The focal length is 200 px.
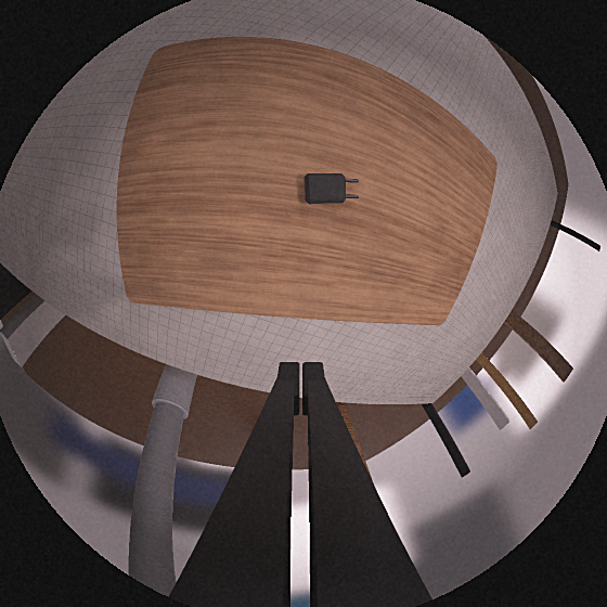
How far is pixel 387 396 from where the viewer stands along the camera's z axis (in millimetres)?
471

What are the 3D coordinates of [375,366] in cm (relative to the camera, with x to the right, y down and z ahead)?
(14.9, 13.1, 38.4)

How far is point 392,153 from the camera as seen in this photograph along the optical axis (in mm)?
183

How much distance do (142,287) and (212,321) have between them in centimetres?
11.6

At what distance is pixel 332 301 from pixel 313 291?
33mm

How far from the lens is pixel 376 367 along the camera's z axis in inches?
15.25

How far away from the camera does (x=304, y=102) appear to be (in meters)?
0.141

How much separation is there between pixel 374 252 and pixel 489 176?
0.301 m

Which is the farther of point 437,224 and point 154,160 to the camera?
point 437,224

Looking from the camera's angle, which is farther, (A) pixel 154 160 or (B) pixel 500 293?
(B) pixel 500 293

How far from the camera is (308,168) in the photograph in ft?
0.608

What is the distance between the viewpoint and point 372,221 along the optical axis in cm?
22.8

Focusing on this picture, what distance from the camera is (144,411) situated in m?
1.644

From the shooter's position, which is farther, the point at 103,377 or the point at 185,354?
the point at 103,377

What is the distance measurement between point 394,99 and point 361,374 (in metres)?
0.476

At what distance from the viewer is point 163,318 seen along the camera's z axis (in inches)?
9.74

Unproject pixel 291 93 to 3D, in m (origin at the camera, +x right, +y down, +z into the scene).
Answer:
(-0.014, -0.228, 0.133)
